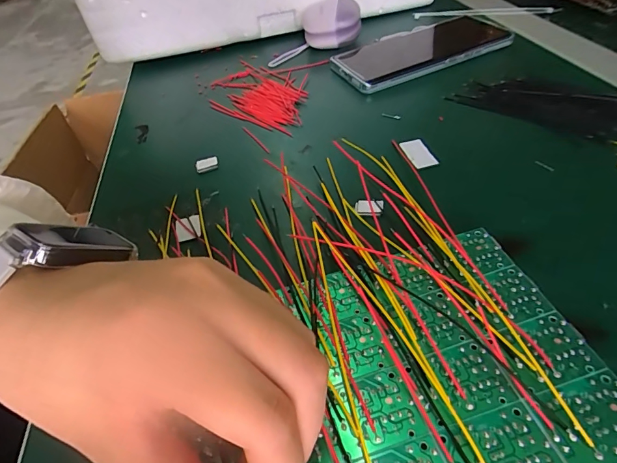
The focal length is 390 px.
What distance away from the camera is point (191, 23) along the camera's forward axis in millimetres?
391

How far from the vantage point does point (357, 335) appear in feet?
0.539

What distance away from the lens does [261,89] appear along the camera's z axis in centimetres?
34.0

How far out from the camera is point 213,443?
0.441 feet

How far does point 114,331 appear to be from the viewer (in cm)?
9.8

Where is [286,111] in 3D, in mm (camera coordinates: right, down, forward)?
(-18, -98, 312)

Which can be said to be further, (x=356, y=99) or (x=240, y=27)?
(x=240, y=27)

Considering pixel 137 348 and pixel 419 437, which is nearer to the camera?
pixel 137 348

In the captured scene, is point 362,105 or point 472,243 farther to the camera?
point 362,105

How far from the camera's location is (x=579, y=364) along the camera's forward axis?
146 mm

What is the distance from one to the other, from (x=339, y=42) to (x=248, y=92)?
116 millimetres

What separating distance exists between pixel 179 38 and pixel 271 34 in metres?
0.099

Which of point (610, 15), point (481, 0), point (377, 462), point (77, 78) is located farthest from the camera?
point (77, 78)

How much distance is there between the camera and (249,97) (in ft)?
1.107

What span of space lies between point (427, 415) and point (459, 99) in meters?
0.243

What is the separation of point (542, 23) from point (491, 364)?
0.379 m

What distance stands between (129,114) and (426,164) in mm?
343

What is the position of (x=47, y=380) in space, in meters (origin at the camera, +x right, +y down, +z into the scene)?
(-0.072, 0.041, 0.109)

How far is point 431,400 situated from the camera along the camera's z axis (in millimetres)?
144

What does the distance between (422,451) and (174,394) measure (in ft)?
0.281

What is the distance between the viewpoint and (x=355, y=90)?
334mm

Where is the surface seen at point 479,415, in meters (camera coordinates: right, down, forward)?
(0.059, 0.063, 0.139)

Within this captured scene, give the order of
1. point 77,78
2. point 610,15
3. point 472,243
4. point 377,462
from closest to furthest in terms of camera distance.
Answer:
point 377,462 < point 472,243 < point 610,15 < point 77,78
